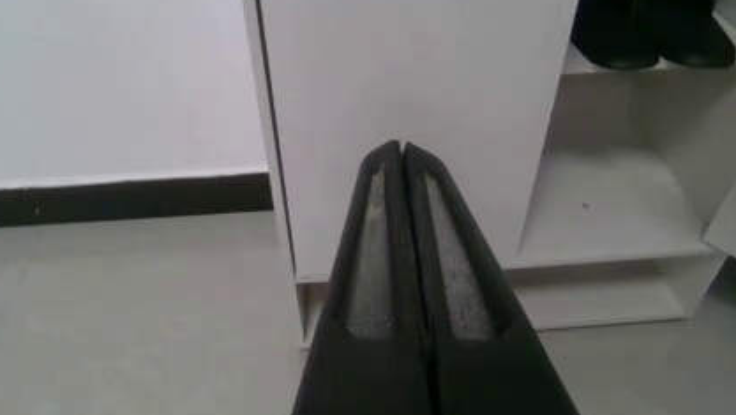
Along the camera's viewing axis, the spot at pixel (373, 80) is 0.41 m out.
When the spot at pixel (583, 191) and the spot at pixel (408, 60) are compared by distance to the camera, the closer is the spot at pixel (408, 60).
The spot at pixel (99, 172) sits 0.71 m from the camera.
The camera's distance to the spot at pixel (570, 294) comes out to 0.70 m.
Measured from the camera, the spot at pixel (597, 159) is 0.67 m away.
Straight-line distance, the spot at pixel (597, 159) to the spot at pixel (373, 80): 0.37 m.
The spot at pixel (52, 225) appears at a camera distance of 0.75 m.
